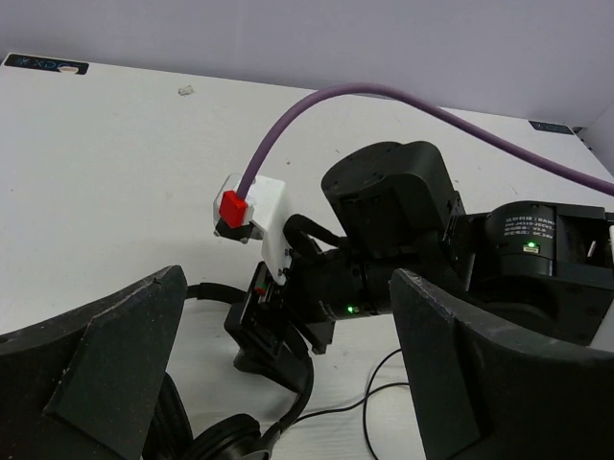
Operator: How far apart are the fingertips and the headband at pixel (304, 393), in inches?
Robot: Approximately 8.9 inches.
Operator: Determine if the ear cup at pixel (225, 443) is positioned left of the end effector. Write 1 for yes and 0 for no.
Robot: 1
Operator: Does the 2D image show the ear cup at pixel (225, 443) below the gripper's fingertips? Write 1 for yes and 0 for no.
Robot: 1.
